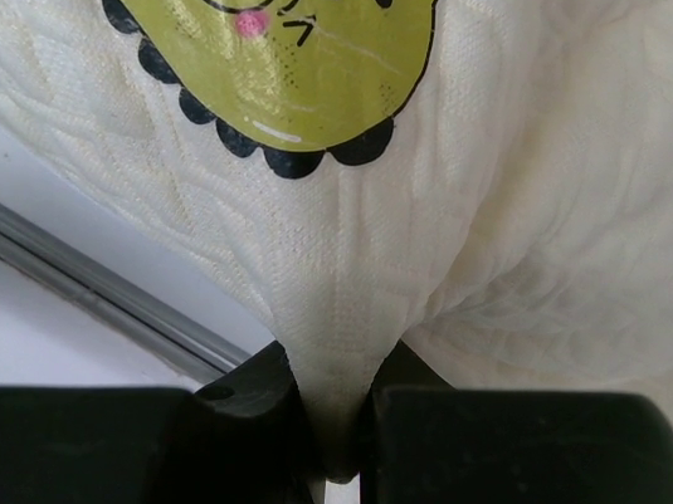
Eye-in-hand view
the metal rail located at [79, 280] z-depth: 420mm.
